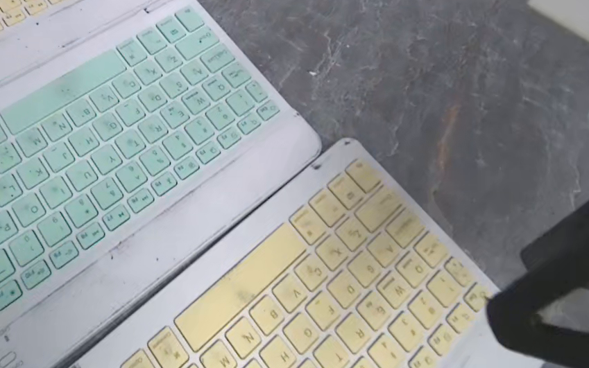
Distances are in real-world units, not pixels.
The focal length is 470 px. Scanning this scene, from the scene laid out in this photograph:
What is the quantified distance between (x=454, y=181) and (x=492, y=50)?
0.373ft

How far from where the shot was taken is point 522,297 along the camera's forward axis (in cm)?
18.9

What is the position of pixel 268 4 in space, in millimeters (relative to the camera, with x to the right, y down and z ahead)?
(-20, -124, 339)

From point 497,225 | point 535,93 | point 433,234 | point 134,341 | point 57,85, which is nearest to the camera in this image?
point 134,341

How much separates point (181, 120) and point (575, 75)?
0.958ft

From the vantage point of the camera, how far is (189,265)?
0.257m

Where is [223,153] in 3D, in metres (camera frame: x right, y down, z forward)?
(-0.045, -0.017, 0.283)

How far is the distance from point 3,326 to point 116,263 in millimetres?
63

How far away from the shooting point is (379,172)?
1.022 feet

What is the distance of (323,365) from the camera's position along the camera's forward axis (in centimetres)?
25.8

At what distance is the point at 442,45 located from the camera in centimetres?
37.1

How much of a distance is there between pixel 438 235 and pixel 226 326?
5.37 inches

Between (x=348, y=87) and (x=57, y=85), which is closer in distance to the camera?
(x=57, y=85)

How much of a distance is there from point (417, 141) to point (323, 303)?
12.4 centimetres

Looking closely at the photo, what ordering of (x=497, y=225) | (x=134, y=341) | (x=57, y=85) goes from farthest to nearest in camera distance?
(x=497, y=225) → (x=57, y=85) → (x=134, y=341)

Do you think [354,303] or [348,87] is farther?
[348,87]

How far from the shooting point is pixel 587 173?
0.362 metres

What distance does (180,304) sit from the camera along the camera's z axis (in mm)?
245

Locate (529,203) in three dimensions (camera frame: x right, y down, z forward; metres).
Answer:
(0.139, 0.008, 0.340)

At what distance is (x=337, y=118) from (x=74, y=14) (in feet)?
0.620

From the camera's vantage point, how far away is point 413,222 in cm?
30.5

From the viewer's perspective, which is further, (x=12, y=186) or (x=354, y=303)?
(x=354, y=303)

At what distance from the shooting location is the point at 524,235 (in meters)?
0.330
